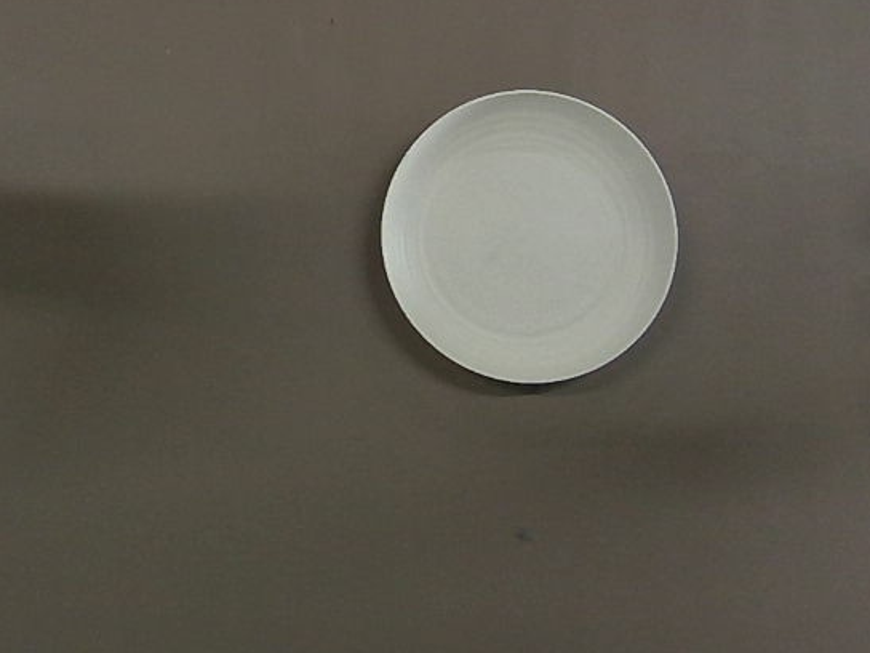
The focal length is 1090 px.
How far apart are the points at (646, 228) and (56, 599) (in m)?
0.533
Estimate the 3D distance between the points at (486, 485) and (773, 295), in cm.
26.8
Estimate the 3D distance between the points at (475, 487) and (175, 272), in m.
0.285
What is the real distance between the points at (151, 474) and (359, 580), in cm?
17.8
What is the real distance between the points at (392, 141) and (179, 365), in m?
0.243
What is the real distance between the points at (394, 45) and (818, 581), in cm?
52.6
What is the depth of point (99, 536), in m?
0.839
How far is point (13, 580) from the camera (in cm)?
83.3
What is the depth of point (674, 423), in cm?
84.3
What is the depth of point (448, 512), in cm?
83.6
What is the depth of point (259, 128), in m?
0.874
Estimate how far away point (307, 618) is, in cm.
82.8
